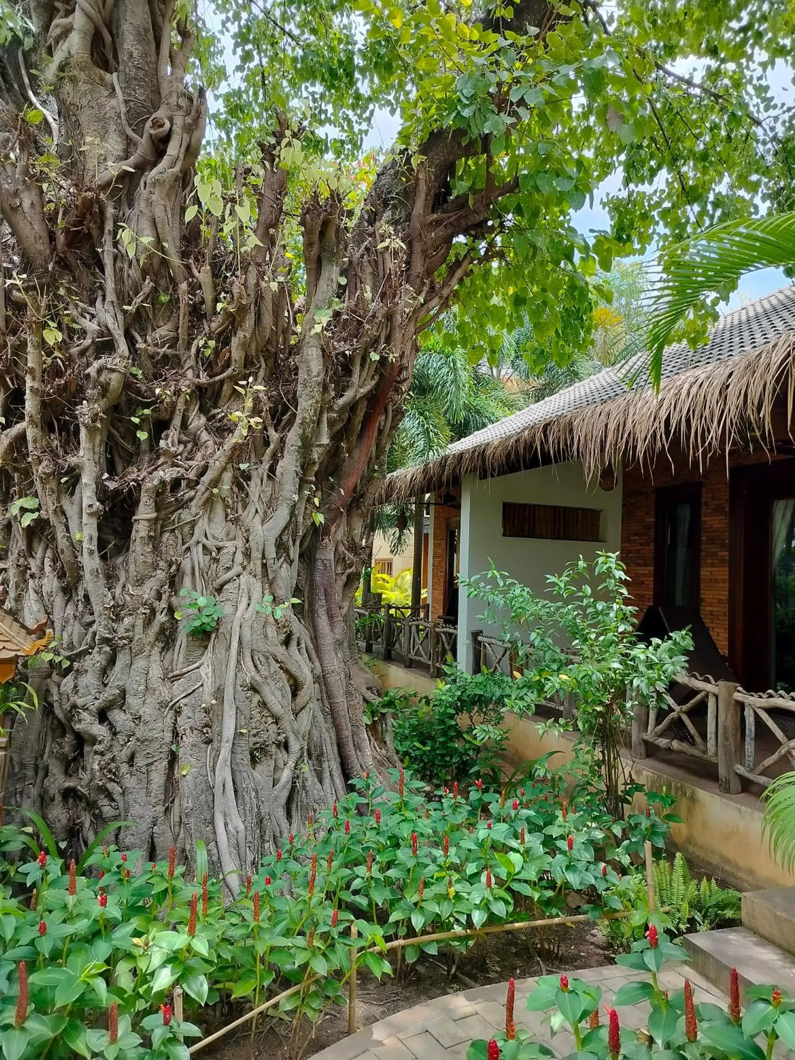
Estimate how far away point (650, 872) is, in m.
2.924
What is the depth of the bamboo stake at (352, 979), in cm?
244.7
